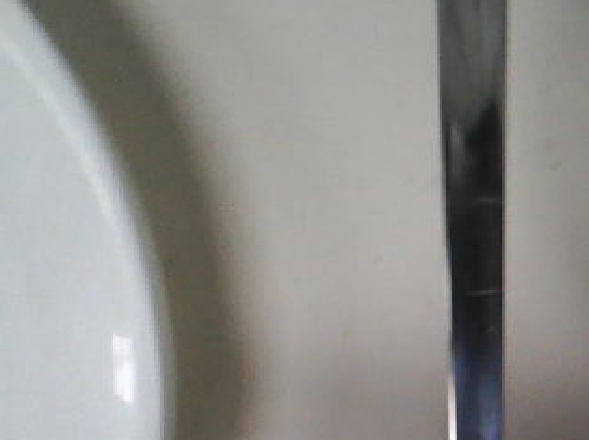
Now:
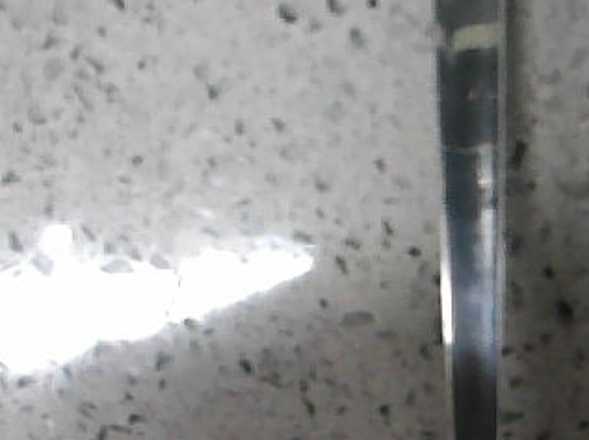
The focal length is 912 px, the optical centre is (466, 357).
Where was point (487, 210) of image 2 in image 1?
moved
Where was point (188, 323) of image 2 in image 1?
out of view
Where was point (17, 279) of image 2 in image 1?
out of view
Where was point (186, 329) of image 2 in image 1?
out of view
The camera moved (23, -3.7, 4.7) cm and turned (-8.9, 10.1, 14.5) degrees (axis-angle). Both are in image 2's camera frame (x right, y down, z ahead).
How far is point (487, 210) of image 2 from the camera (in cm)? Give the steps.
In image 1: it moved, so can't triangulate
Estimated depth: about 11.1 cm
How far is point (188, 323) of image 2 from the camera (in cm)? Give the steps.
In image 1: out of view, so can't triangulate
Estimated depth: about 11.6 cm
